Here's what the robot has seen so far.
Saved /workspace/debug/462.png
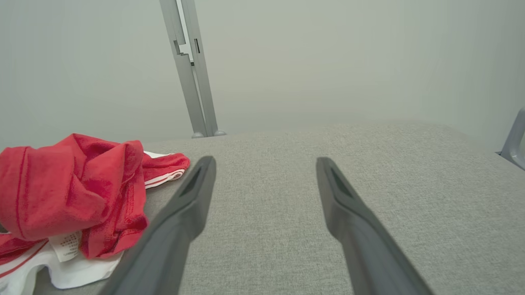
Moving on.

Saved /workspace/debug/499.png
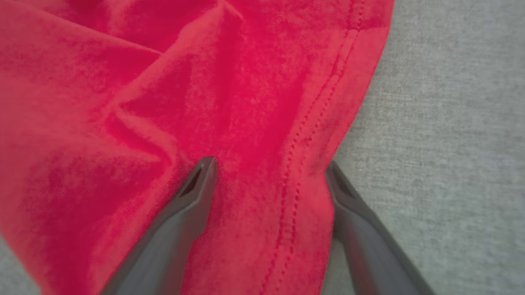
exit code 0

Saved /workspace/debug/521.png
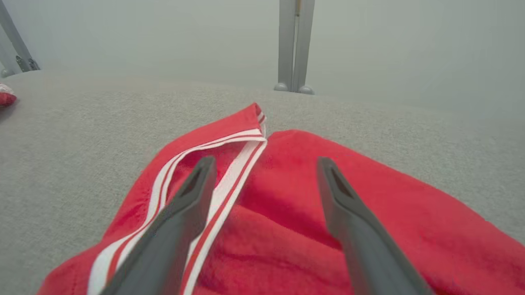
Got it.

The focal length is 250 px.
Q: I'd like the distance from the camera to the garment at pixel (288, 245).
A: About 0.158 m.
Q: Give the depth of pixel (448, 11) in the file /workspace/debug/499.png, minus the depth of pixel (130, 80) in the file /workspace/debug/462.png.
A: -0.554 m.
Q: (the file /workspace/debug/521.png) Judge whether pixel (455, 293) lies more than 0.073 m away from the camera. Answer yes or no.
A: Yes.
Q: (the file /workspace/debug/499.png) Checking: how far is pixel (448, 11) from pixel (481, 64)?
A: About 0.030 m.
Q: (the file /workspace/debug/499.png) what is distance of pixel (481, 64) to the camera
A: About 0.094 m.
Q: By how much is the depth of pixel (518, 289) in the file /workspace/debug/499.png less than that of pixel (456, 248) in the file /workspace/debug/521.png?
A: 0.105 m.
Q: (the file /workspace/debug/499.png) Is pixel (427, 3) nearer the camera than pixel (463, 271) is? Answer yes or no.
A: No.
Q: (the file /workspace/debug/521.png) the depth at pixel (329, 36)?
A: About 0.572 m.
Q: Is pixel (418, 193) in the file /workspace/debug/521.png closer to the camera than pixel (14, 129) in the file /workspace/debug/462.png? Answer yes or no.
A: Yes.
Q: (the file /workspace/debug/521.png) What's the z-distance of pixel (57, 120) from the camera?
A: About 0.311 m.
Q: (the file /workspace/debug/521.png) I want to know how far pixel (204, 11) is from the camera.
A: About 0.610 m.
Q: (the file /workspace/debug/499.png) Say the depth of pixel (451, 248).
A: About 0.073 m.
